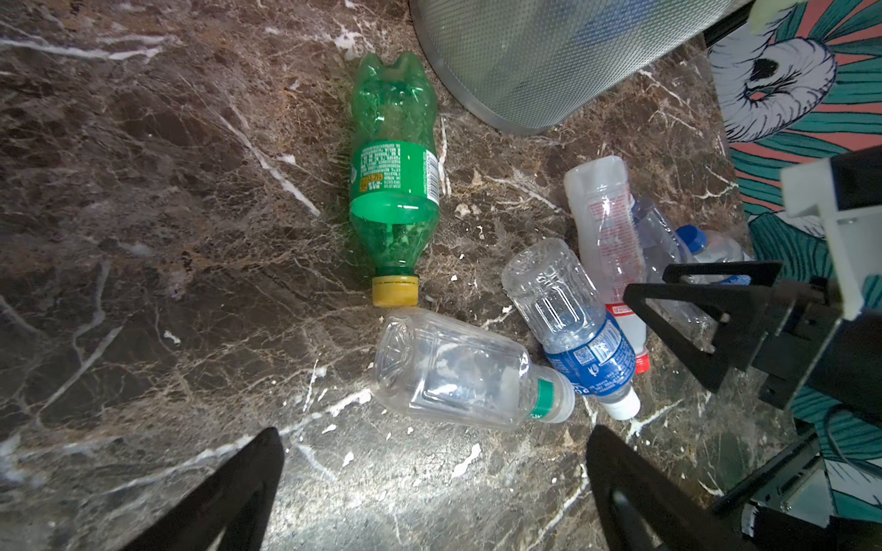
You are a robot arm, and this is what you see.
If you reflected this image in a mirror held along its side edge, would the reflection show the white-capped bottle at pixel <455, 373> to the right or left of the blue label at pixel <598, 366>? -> right
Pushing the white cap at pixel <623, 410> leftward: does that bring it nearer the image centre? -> yes
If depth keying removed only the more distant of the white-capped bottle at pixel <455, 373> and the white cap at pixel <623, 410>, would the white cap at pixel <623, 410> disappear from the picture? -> yes
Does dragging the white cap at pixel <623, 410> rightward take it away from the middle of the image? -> yes
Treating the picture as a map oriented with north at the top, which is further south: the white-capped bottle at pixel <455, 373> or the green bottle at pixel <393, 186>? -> the white-capped bottle
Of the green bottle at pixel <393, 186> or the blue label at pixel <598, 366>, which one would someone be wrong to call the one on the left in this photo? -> the blue label
